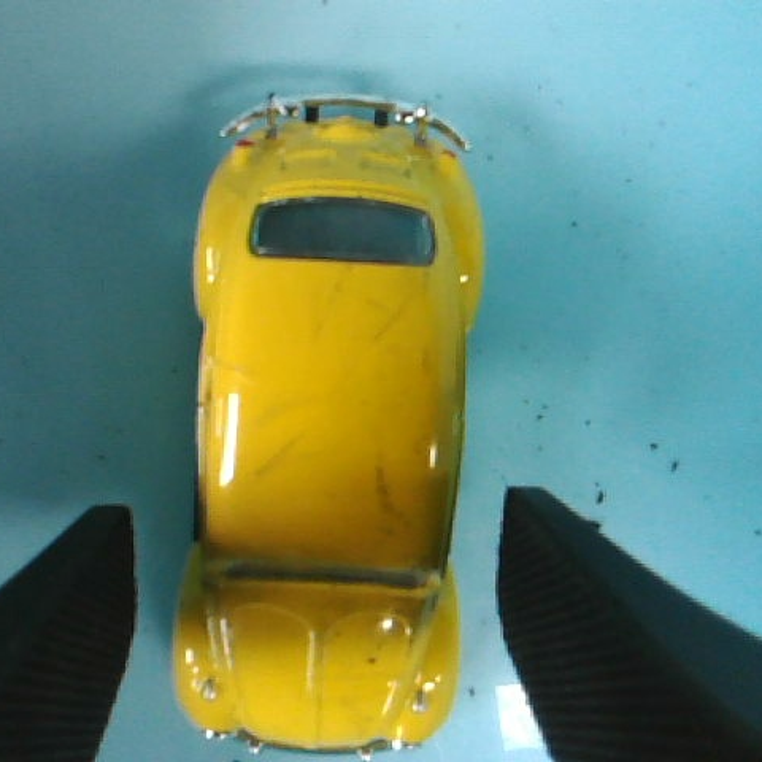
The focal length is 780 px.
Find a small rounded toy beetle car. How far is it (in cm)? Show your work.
Pixel: (342, 246)
Edge pixels: (198, 417), (462, 432)
Apparent size = √((462 − 198)² + (432 − 417)²) = 264 px
Real size ≈ 3.9 cm
Depth = focal length × real size ÷ apparent size = 780 × 3.9 ÷ 264 = 11.5 cm
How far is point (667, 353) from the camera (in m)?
0.154
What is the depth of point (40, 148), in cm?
14.9
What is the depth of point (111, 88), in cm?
14.8
